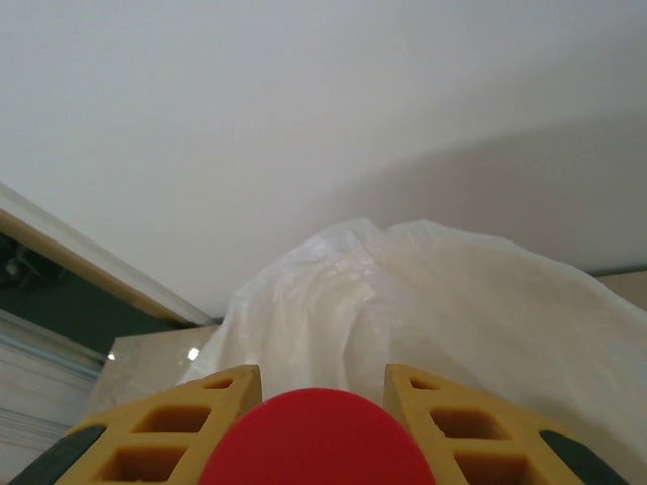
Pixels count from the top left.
What's the 3D distance the spot at pixel (372,224) to the loose liner located at (425,303) in inches? roughly 2.5 inches
How much depth separates the loose liner located at (425,303) from the spot at pixel (430,126) in inches? roughly 3.4 inches
I need to know which is nearer the camera, the spot at pixel (564,163) or the spot at pixel (157,328). the spot at pixel (564,163)
How far into the scene is the spot at pixel (261,138), counting from the camera in inches? roughly 14.6 inches
How far away from the viewer does the spot at pixel (372,224) sit in inches? roughly 8.6 inches
I'd like the distance from the camera to the spot at pixel (210,410). Give it in inches. roughly 2.7 inches
